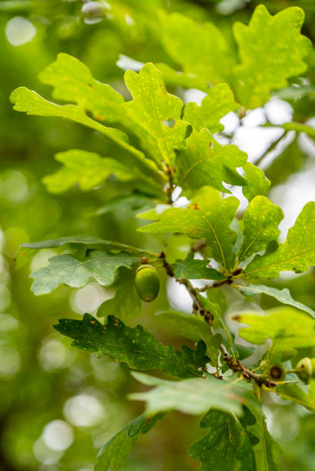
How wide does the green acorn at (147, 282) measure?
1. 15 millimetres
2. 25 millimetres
1
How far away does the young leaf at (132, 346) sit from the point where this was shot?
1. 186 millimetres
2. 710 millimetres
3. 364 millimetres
3
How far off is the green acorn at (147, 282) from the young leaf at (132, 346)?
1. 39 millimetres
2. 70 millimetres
1
